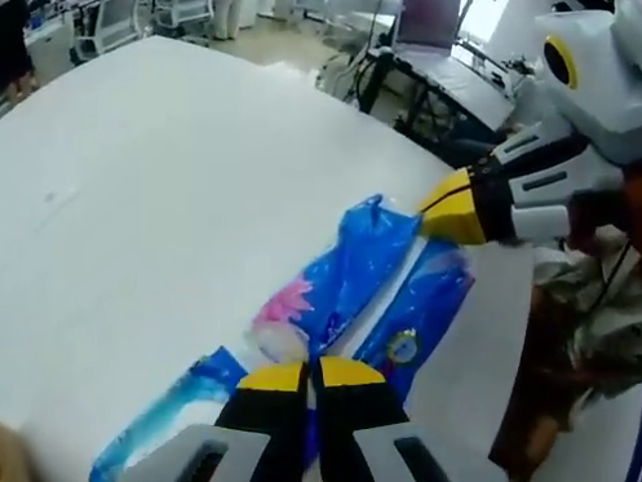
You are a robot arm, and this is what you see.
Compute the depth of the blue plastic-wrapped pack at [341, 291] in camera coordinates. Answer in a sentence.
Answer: It's about 12.8 centimeters away.
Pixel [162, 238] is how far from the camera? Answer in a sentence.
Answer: Its depth is about 24.3 centimeters.
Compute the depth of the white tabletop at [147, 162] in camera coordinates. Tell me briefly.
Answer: Roughly 29.1 centimeters.
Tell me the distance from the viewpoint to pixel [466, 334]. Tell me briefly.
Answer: Looks like 26.1 centimeters.
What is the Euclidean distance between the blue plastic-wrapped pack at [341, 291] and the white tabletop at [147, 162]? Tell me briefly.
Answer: About 31.1 centimeters apart.
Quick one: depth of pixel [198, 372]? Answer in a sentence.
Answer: Its depth is about 15.9 centimeters.
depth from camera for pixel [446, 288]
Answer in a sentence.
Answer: I'd say 13.2 centimeters.
